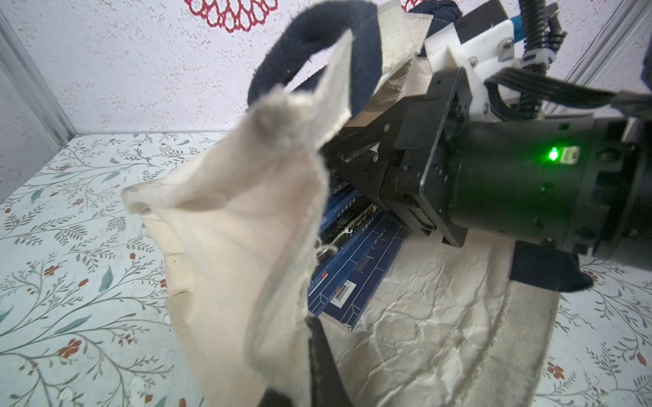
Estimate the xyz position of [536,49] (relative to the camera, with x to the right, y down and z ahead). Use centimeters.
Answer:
(13.0, -8.2, 13.1)

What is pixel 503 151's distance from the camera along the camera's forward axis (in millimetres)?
95

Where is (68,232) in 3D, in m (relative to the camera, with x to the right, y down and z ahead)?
(-0.319, 0.039, 0.301)

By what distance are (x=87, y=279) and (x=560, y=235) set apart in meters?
0.396

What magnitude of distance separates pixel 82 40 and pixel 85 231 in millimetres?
342

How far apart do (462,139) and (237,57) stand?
477mm

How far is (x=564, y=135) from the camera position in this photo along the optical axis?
8.6 centimetres

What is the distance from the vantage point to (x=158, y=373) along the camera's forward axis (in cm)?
20.5

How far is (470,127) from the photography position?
11.0 cm

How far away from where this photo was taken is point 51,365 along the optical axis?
204mm

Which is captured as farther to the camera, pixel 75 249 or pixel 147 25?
pixel 147 25

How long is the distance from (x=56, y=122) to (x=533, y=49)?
726 mm

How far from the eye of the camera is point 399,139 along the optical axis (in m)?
0.113

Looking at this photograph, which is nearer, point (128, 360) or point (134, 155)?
point (128, 360)

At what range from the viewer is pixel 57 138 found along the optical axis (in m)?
0.465

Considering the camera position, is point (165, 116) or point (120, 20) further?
point (165, 116)

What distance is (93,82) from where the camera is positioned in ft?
1.469
